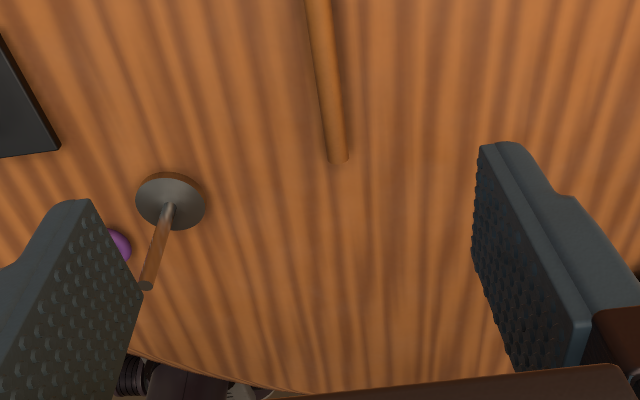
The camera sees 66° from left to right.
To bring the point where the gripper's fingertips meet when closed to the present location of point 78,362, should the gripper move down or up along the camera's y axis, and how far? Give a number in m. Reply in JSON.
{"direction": "down", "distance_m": 0.028}

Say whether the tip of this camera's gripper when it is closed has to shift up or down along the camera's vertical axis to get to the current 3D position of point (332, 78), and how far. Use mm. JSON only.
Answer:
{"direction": "up", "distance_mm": 83}

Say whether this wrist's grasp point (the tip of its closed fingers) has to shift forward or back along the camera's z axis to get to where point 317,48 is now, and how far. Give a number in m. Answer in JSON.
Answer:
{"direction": "forward", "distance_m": 0.164}

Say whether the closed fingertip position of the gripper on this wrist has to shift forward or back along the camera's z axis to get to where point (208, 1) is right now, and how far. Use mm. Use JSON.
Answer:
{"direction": "forward", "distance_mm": 160}

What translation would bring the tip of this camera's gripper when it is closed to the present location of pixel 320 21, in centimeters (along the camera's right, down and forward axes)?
(0.7, -11.0, 15.3)

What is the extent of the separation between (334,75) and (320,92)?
0.048 ft

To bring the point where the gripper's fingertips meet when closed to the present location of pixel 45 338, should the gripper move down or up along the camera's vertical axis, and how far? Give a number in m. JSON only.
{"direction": "down", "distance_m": 0.020}

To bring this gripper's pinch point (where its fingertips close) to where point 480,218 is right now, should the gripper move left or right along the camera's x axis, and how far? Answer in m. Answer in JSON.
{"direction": "right", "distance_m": 0.046}

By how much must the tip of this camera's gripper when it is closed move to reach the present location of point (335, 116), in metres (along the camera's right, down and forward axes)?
(0.017, -0.062, 0.193)

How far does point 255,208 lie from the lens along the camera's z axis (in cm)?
39.1

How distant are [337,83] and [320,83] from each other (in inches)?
0.42

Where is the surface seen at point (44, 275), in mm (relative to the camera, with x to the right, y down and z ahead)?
(-57, 16, 102)

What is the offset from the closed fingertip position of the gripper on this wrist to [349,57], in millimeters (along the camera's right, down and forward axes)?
(26, -98, 184)

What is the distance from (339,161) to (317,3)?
10.9 centimetres

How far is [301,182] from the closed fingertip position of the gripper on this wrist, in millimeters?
247

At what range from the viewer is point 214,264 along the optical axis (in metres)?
0.430

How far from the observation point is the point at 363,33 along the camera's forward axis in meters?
0.306

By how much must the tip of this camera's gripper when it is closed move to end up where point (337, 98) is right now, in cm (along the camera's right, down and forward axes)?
(1.8, -7.3, 18.6)

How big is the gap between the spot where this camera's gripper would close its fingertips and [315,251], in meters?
0.295

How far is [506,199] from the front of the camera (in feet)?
0.331
